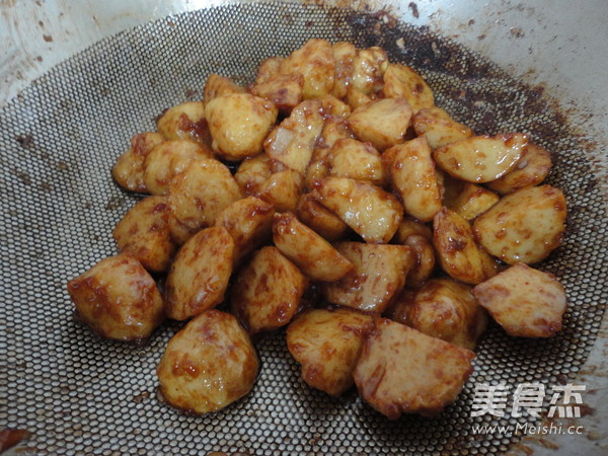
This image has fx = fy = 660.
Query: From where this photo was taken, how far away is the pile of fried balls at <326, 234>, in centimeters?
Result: 25.4
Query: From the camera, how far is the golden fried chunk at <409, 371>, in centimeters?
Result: 21.4
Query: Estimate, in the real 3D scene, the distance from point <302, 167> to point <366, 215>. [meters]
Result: 0.044
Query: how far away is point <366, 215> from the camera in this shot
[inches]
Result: 9.8
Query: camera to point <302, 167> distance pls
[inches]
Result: 11.0
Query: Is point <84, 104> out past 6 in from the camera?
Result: yes
